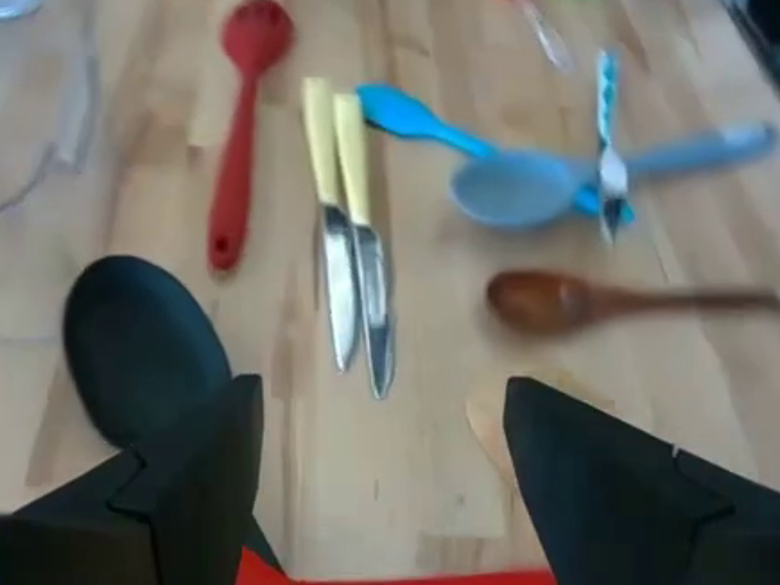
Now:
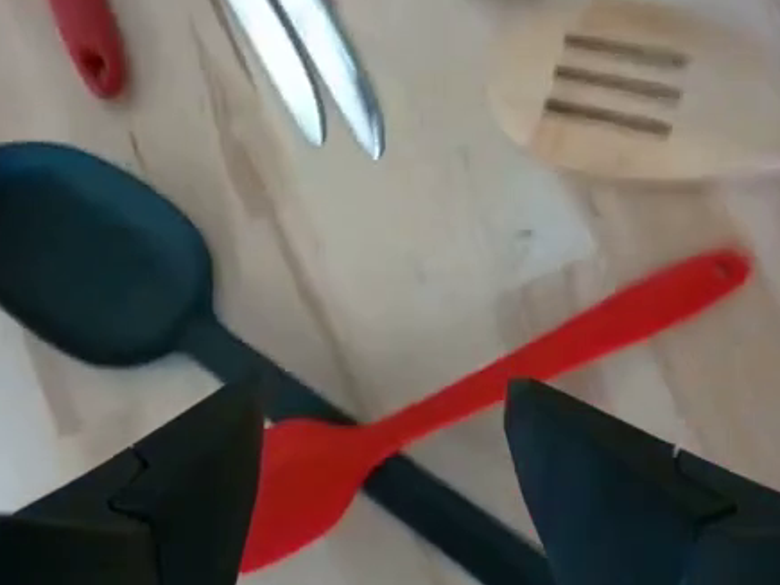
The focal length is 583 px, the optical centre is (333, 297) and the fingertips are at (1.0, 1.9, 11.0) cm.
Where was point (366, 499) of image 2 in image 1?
out of view
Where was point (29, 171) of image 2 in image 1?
[141, 285]
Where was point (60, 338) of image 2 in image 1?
[86, 404]
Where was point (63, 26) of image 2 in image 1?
[213, 213]
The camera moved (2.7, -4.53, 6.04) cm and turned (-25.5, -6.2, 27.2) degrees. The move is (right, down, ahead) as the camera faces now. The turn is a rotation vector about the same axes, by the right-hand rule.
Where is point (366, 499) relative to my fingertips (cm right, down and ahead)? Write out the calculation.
Match in image 1: out of view, so can't triangulate
Depth by eye ≈ 20.9 cm
Right of the camera = (x − centre x) × depth / focal length = (366 − 333) × 20.9 / 583 = 1.2 cm
Down from the camera = (y − centre y) × depth / focal length = (499 − 297) × 20.9 / 583 = 7.2 cm
From the fingertips = (right, down, depth) − fingertips = (1.2, 7.2, 20.9) − (1.0, 1.9, 11.0) = (0.2, 5.3, 9.9) cm
Between the fingers? no
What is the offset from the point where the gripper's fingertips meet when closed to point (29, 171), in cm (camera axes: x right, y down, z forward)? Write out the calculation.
Match in image 1: (141, 285)
Lens distortion: small
Corrected for the turn = (141, 285) rotated by (25.5, 6.2, -27.2) degrees = (149, 104)
Parallax in x = 149 − 29 = 120 px
Pixels from centre = 149 − 333 = -184 px
Depth = (focal length × move right − pixels from centre × move ahead) / parallax = (583 × 2.7 − (-184) × 6.04) / 120 = (1574.1 − (-1111.36)) / 120 = 2685.46 / 120 = 22.4 cm
Right of the camera = (x − centre x) × depth / focal length = (29 − 333) × 22.4 / 583 = -11.7 cm
Down from the camera = (y − centre y) × depth / focal length = (171 − 297) × 22.4 / 583 = -4.8 cm
From the fingertips = (right, down, depth) − fingertips = (-11.7, -4.8, 22.4) − (1.0, 1.9, 11.0) = (-12.7, -6.7, 11.4) cm
Between the fingers? no
